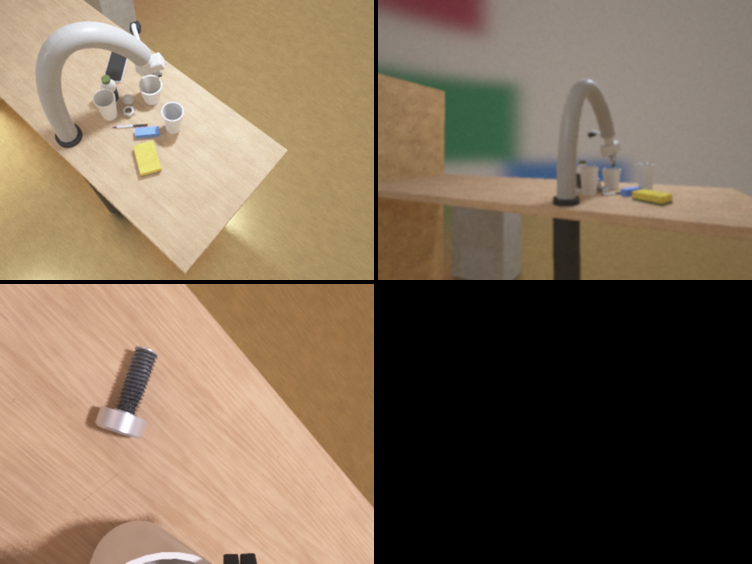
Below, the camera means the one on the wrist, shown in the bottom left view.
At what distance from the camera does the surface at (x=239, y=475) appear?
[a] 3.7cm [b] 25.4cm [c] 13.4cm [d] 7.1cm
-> [b]
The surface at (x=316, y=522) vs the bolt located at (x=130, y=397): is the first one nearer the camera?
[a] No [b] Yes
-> [a]
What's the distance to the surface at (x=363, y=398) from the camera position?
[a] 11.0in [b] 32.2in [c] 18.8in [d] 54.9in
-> [d]
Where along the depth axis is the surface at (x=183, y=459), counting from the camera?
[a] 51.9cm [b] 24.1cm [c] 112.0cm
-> [b]
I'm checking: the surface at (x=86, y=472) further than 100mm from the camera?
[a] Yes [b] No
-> [a]
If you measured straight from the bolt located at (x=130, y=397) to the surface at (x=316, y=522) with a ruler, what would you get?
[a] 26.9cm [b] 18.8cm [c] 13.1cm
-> [b]
